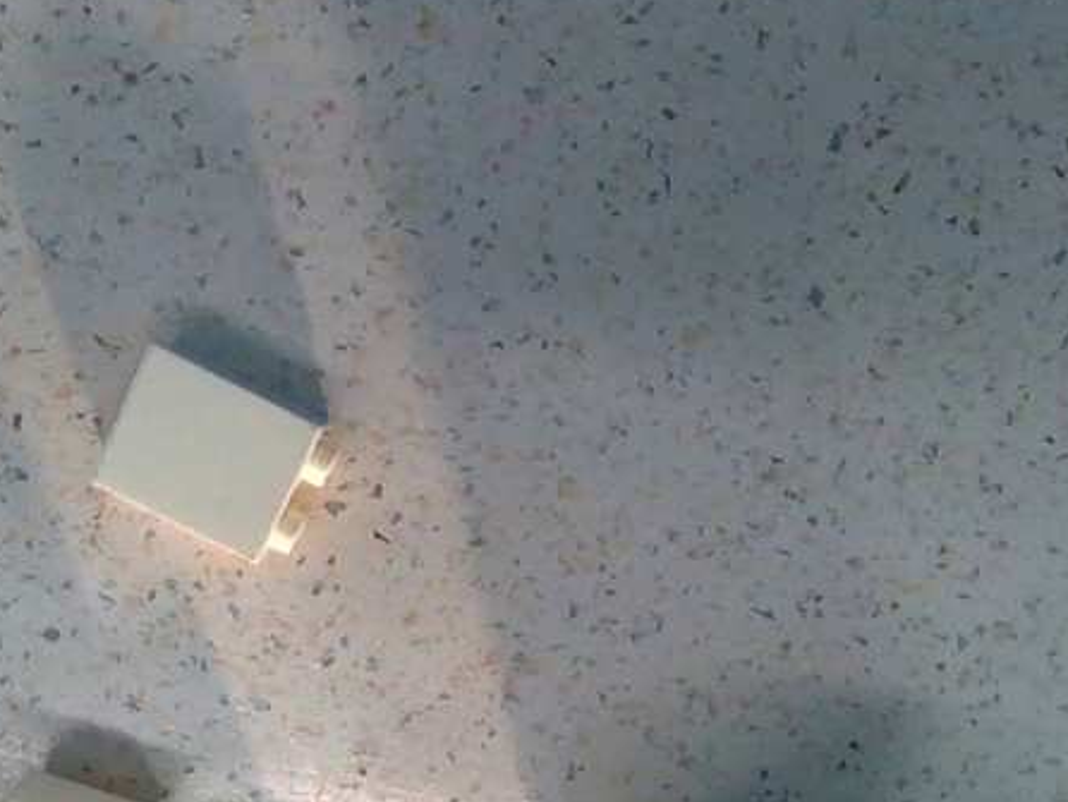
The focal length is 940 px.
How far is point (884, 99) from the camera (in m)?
0.189
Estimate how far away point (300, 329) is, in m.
0.199
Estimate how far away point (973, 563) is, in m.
0.203
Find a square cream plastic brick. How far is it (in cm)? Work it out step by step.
Location: (204, 453)
Endpoints: (120, 412), (291, 498)
Apparent span = √((291 − 120)² + (498 − 412)²) = 191 px
Physical span ≈ 3.8 cm
Depth = focal length × physical span / apparent span = 940 × 3.8 / 191 = 18.7 cm
